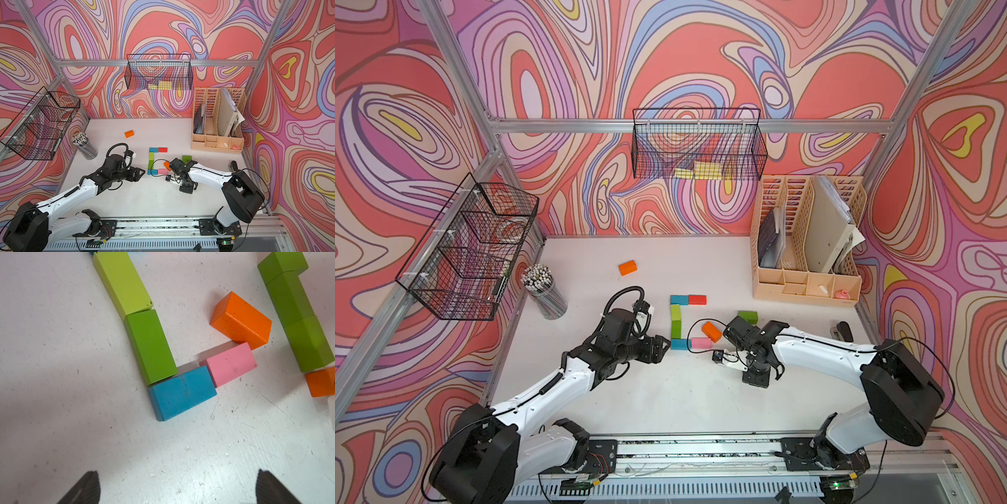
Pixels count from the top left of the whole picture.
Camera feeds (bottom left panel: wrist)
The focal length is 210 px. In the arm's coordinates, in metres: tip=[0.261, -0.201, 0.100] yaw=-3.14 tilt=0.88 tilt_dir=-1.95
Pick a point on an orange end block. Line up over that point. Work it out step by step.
Orange end block: pixel (331, 380)
Going straight down, the gripper lands at: (130, 464)
Offset right in the picture ≈ 0.229 m
Offset up in the picture ≈ 0.082 m
Picture right, in the arm's axes = (cos(yaw), sin(yaw)) = (cos(-3.14), sin(-3.14)) = (-1.000, -0.002)
Picture up, in the arm's axes = (-sin(yaw), cos(yaw)) = (0.002, -1.000)
Move = offset right * picture right + offset up * picture up = 0.229 * (-1.000, -0.002) + 0.082 * (0.002, -1.000) = (-0.229, -0.082) m
New position = tip + move = (0.261, -0.201) + (-0.229, -0.082) = (0.032, -0.283) m
Length of the move = sqrt((-0.229)^2 + (-0.082)^2) = 0.243 m
Lined up before the move (within 0.02 m)? 0.243 >= 0.02, so no
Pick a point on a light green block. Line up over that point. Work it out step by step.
Light green block: pixel (122, 283)
Going straight down, the gripper lands at: (130, 464)
Offset right in the picture ≈ -0.022 m
Offset up in the picture ≈ 0.142 m
Picture right, in the arm's axes = (cos(yaw), sin(yaw)) = (cos(-3.14), sin(-3.14)) = (-1.000, -0.002)
Picture up, in the arm's axes = (-sin(yaw), cos(yaw)) = (0.002, -1.000)
Move = offset right * picture right + offset up * picture up = -0.022 * (-1.000, -0.002) + 0.142 * (0.002, -1.000) = (0.022, -0.142) m
New position = tip + move = (0.261, -0.201) + (0.022, -0.142) = (0.283, -0.343) m
Length of the move = sqrt(0.022^2 + (-0.142)^2) = 0.144 m
Lined up before the move (within 0.02 m)? 0.144 >= 0.02, so no
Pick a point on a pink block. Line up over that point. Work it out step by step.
Pink block: pixel (230, 363)
Going straight down, the gripper lands at: (130, 464)
Offset right in the picture ≈ 0.092 m
Offset up in the picture ≈ 0.087 m
Picture right, in the arm's axes = (cos(yaw), sin(yaw)) = (cos(-3.14), sin(-3.14)) = (-1.000, -0.002)
Picture up, in the arm's axes = (-sin(yaw), cos(yaw)) = (0.002, -1.000)
Move = offset right * picture right + offset up * picture up = 0.092 * (-1.000, -0.002) + 0.087 * (0.002, -1.000) = (-0.092, -0.087) m
New position = tip + move = (0.261, -0.201) + (-0.092, -0.087) = (0.169, -0.288) m
Length of the move = sqrt((-0.092)^2 + (-0.087)^2) = 0.127 m
Lined up before the move (within 0.02 m)? 0.127 >= 0.02, so no
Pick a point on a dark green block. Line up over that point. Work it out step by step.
Dark green block: pixel (150, 346)
Going straight down, the gripper lands at: (130, 464)
Offset right in the picture ≈ 0.008 m
Offset up in the picture ≈ 0.090 m
Picture right, in the arm's axes = (cos(yaw), sin(yaw)) = (cos(-3.14), sin(-3.14)) = (-1.000, -0.002)
Picture up, in the arm's axes = (-sin(yaw), cos(yaw)) = (0.002, -1.000)
Move = offset right * picture right + offset up * picture up = 0.008 * (-1.000, -0.002) + 0.090 * (0.002, -1.000) = (-0.008, -0.090) m
New position = tip + move = (0.261, -0.201) + (-0.008, -0.090) = (0.253, -0.291) m
Length of the move = sqrt((-0.008)^2 + (-0.090)^2) = 0.090 m
Lined up before the move (within 0.02 m)? 0.090 >= 0.02, so no
